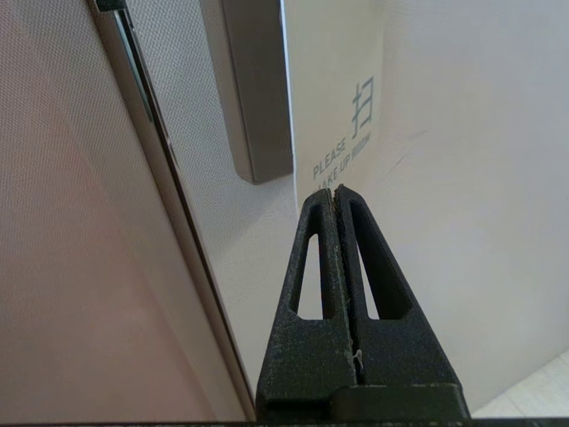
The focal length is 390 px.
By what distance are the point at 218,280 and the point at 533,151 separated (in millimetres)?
369

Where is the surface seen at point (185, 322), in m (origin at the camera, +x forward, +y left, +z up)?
(0.394, 0.100, -0.111)

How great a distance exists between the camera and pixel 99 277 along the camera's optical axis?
34.3cm

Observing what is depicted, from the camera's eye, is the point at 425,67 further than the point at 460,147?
No

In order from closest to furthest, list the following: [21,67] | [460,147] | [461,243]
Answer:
1. [21,67]
2. [460,147]
3. [461,243]

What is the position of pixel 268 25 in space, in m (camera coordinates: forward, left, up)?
(0.221, 0.009, 0.107)

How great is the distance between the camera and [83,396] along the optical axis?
0.41 metres

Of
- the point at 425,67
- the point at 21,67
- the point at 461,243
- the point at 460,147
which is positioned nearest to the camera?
the point at 21,67

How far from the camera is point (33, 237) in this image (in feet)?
0.98

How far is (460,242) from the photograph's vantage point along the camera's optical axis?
447 millimetres

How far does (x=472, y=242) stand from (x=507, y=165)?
0.329 feet

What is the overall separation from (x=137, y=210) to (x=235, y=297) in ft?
0.41

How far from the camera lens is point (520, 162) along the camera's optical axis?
1.369 ft

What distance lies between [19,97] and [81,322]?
8.29 inches

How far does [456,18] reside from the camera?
29.1 cm

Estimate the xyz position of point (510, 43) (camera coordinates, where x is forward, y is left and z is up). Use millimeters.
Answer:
(325, -196, 147)

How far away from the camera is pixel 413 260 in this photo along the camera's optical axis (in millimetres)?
427

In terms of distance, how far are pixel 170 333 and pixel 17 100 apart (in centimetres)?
25.7

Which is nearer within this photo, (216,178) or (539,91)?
(216,178)

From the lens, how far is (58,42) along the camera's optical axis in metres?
0.24

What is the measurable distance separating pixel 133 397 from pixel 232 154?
1.087 feet

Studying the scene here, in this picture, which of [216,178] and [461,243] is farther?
[461,243]

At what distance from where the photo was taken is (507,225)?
47.2 centimetres
